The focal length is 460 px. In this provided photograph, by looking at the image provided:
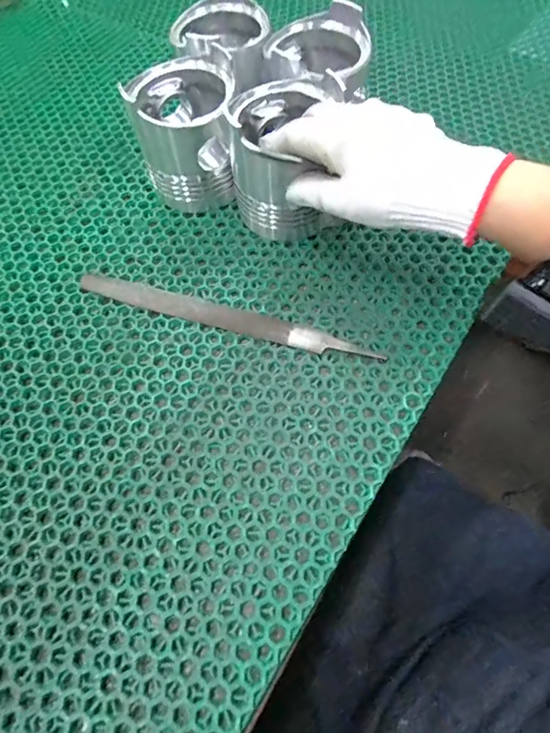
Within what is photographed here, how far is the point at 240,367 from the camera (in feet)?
1.091

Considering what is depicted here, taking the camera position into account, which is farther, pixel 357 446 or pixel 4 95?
pixel 4 95

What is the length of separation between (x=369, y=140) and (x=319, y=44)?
0.505ft

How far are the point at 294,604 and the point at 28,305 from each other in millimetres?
293

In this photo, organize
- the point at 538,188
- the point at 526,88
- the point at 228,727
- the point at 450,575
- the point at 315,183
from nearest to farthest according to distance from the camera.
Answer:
the point at 228,727 → the point at 538,188 → the point at 315,183 → the point at 450,575 → the point at 526,88

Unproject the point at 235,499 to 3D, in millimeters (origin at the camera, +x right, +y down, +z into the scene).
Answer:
(-25, 84, 291)

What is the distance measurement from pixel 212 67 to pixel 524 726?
1.599ft

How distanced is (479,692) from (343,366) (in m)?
0.235

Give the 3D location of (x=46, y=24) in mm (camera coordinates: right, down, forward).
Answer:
(-269, -403, 543)

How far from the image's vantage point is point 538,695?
0.913 feet

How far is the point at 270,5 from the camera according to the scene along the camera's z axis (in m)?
0.552

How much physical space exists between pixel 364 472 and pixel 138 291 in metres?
0.218

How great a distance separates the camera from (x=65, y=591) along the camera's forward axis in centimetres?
26.9

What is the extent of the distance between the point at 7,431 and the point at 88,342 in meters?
0.082

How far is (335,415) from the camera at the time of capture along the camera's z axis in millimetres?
315

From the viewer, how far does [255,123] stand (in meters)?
0.351

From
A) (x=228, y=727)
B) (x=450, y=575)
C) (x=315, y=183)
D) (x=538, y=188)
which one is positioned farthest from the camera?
(x=450, y=575)

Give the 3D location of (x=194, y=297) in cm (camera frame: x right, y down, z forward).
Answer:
(-6.2, -5.4, 35.6)

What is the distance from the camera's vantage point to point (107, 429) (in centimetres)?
31.3

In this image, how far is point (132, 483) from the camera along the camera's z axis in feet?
0.975

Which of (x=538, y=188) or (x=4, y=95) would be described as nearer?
(x=538, y=188)

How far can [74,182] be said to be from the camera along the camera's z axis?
0.422m
